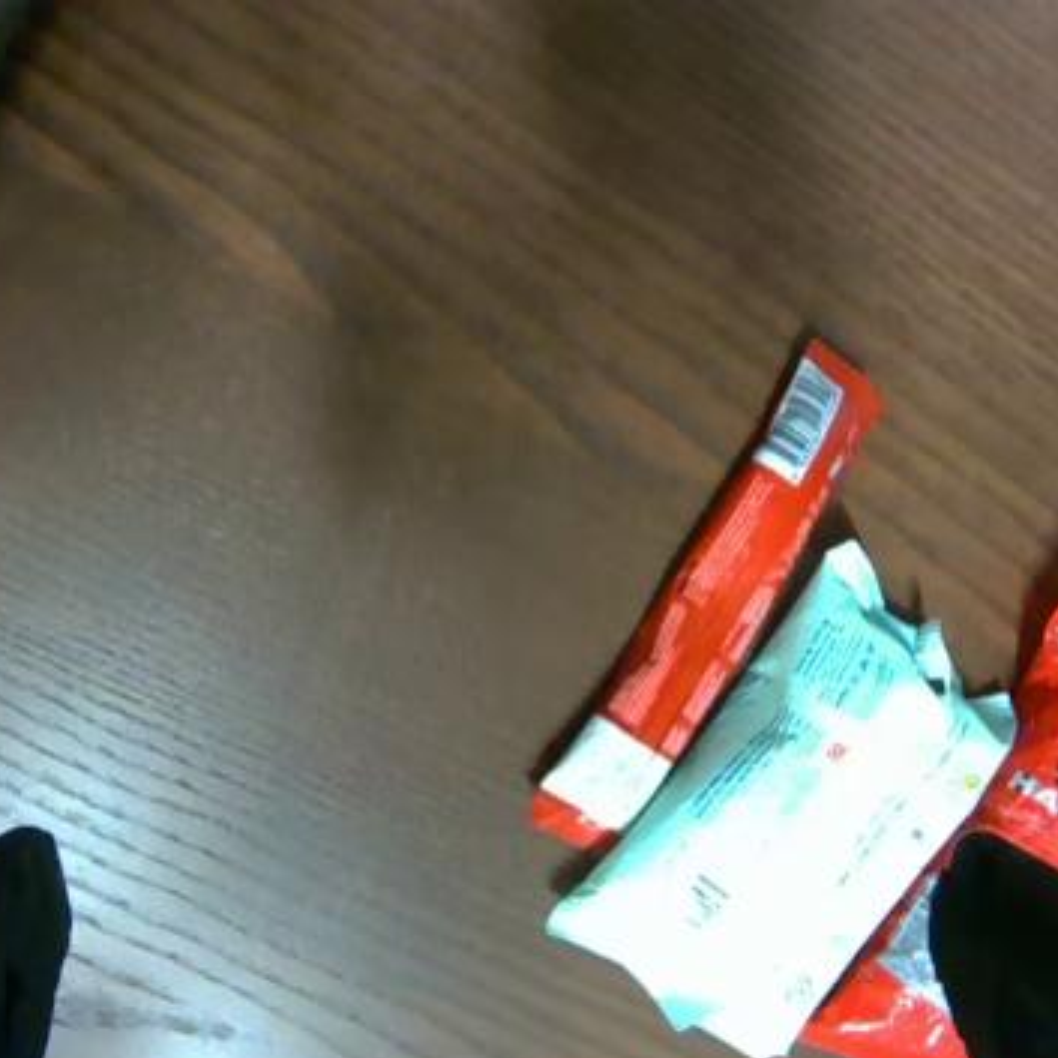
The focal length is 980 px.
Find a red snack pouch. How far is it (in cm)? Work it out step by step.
Position in the image: (681, 660)
Edge pixels: (571, 840), (857, 369)
Span in the image = √((857 - 571)² + (840 - 369)²) = 551 px
Actual span ≈ 15.5 cm
Depth = focal length · actual span / span in the image = 980 · 15.5 / 551 = 27.6 cm
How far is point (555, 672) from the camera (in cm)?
27.1
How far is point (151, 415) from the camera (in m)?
0.248
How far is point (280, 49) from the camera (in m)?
0.249
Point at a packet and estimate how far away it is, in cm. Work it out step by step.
Position in the image: (741, 894)
Edge pixels: (657, 999), (939, 633)
Span in the image = √((939 - 657)² + (999 - 633)²) = 462 px
Actual span ≈ 13.1 cm
Depth = focal length · actual span / span in the image = 980 · 13.1 / 462 = 27.8 cm
